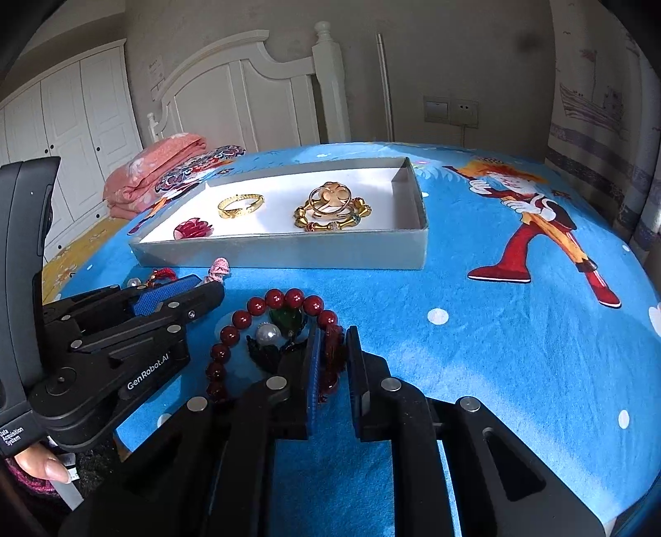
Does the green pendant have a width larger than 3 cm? no
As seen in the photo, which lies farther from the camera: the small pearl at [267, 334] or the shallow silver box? shallow silver box
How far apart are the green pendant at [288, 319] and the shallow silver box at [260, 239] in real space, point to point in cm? 6.5
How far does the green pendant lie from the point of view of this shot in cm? 13.6
